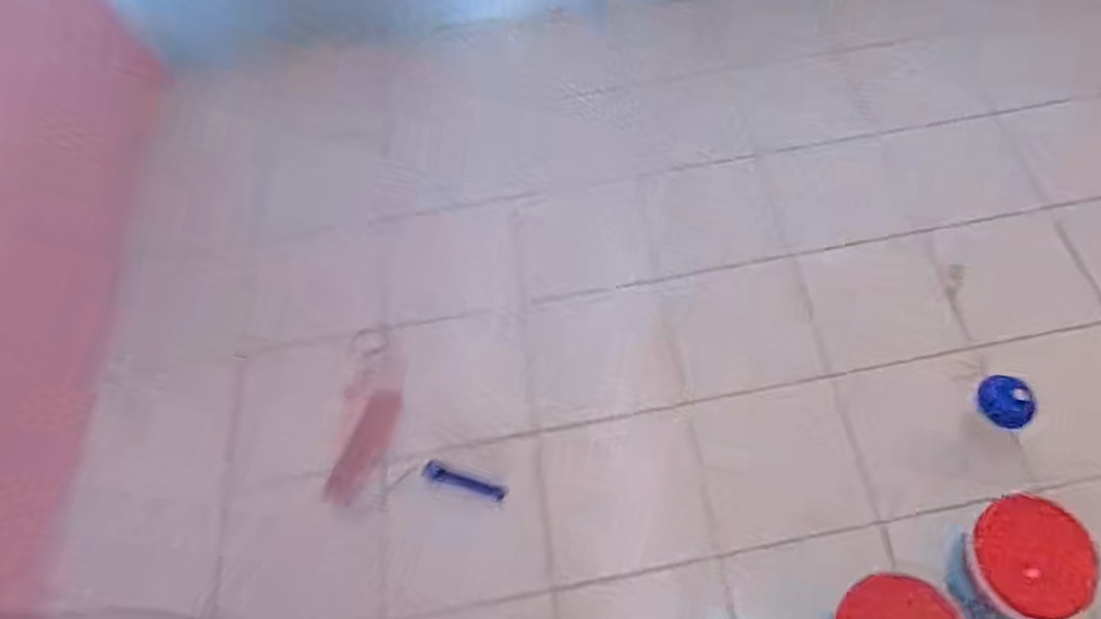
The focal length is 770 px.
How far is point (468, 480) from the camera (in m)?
1.543
